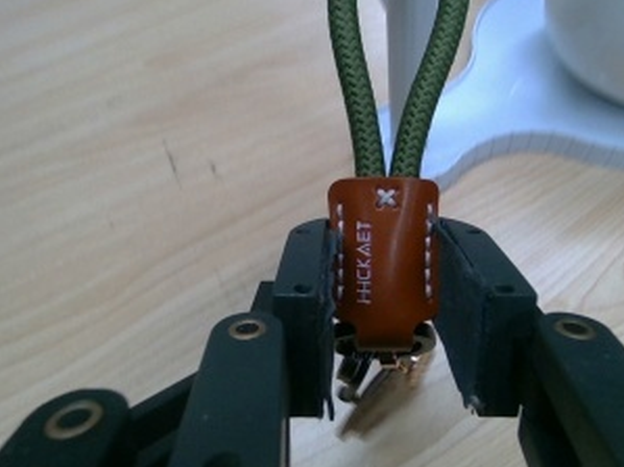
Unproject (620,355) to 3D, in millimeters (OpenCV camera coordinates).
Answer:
(45, 18, 63)

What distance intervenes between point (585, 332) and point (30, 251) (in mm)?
261

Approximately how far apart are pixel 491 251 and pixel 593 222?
161 millimetres

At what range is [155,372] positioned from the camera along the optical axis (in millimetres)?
203

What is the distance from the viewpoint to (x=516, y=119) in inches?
9.15

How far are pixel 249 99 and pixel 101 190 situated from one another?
103 mm

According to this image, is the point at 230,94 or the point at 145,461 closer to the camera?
the point at 145,461

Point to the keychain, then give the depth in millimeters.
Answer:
(380, 259), 96 millimeters

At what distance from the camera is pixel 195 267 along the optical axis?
0.228 m

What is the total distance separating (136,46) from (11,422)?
0.827 feet

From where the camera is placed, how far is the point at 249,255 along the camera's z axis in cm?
22.8

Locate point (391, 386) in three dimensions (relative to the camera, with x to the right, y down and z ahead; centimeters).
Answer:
(3.3, 6.3, 18.5)

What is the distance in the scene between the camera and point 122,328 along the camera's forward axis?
0.216 metres

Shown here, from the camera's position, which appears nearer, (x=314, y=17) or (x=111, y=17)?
(x=314, y=17)

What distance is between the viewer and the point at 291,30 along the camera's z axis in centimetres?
31.9

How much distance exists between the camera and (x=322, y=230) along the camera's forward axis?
100 millimetres

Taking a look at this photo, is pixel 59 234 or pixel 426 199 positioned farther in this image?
pixel 59 234

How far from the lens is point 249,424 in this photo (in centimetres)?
5.5
